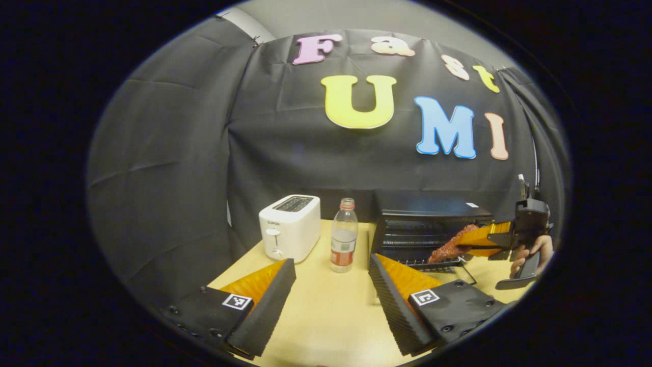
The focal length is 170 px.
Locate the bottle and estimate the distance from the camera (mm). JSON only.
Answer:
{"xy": [344, 235], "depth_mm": 368}

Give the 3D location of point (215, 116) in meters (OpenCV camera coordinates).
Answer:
(-0.516, -0.367, 0.559)

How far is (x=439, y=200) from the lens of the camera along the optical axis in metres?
0.424

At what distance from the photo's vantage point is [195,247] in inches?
19.46

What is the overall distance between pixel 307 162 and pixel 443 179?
2.157 ft

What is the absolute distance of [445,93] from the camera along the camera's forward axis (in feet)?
1.785

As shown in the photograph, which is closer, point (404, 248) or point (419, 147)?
point (404, 248)

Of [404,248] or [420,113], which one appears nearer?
[404,248]

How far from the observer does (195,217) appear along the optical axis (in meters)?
0.518

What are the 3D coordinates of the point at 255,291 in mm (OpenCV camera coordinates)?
(-46, 78, 78)

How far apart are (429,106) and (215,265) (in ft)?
4.551

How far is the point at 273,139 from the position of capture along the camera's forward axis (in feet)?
2.317

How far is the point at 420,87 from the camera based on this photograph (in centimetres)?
57.1

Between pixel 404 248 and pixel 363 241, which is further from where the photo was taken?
pixel 363 241

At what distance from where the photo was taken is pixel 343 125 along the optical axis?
0.666 meters

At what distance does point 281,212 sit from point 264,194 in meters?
0.406

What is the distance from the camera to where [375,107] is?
630 millimetres

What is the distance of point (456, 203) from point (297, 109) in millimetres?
770

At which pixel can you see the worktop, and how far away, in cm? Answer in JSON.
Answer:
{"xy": [326, 306], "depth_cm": 27.0}
